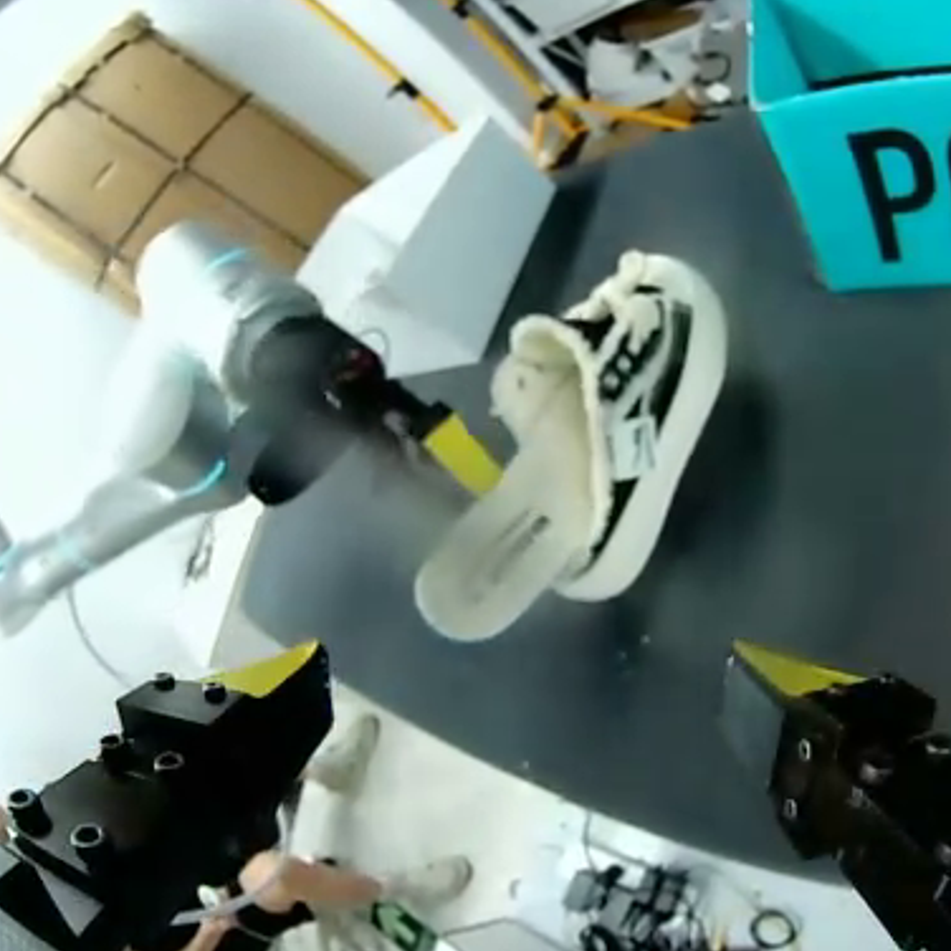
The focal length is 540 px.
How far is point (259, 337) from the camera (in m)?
0.314
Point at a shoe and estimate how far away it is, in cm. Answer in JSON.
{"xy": [595, 441], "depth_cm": 29.6}
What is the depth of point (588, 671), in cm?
32.2
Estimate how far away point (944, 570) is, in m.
0.211
